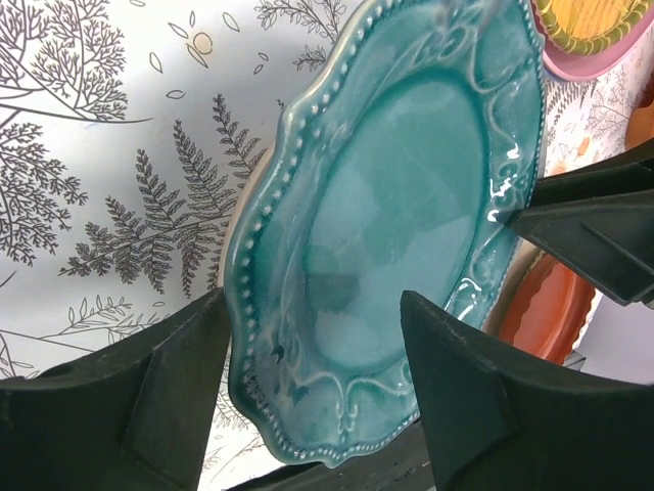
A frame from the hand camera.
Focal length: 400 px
What's the range from the camera to the point at (355, 227)?
16.3 cm.
I want to know how far the point at (93, 406) is from the camera.
5.9 cm.
Camera-to-point at (347, 82) range?
10.8 cm.
For this photo, is the point at (475, 125) or the point at (505, 418) closer to the camera?
The point at (505, 418).
Depth to the point at (623, 372), please.
67.9 cm.
Distance between the point at (505, 418) and the point at (93, 406) please
6.5 cm.
